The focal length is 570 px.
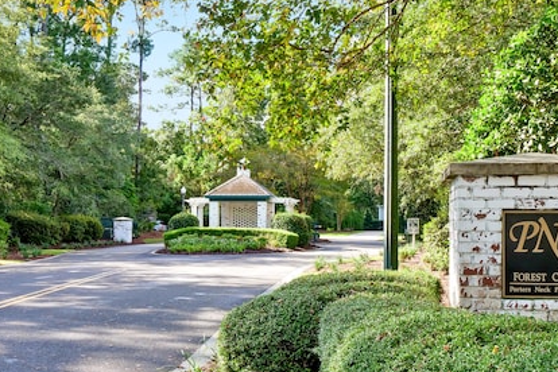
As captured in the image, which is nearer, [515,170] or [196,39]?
[515,170]

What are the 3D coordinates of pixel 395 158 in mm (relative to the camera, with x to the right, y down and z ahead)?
(1685, -398, 8140)

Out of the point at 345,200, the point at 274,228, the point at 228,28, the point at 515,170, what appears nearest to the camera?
the point at 515,170

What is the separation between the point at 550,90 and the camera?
5.73 meters

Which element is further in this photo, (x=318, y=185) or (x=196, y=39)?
(x=318, y=185)

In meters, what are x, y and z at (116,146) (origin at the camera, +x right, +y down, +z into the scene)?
(-8.98, -2.20, 32.85)

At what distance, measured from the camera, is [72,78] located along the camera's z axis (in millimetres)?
29714

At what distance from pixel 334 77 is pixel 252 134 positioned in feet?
5.08

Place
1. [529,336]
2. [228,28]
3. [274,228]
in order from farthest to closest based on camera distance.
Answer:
[274,228], [228,28], [529,336]

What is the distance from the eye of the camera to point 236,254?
23.4 meters

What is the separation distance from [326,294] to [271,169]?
38.4m

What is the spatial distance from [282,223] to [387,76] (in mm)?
21634

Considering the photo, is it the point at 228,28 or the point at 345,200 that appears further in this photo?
the point at 345,200

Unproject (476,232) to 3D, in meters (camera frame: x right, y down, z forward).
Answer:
(1.60, 0.38, 4.51)

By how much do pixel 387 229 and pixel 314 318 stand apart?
3.90 meters

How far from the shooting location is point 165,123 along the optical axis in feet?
143

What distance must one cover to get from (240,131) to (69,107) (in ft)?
82.8

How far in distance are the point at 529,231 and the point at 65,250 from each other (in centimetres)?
2440

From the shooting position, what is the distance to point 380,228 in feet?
234

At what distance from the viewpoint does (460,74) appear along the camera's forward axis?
11168 millimetres

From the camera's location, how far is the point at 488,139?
238 inches

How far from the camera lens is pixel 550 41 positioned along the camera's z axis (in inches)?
234

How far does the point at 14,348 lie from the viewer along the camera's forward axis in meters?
6.37
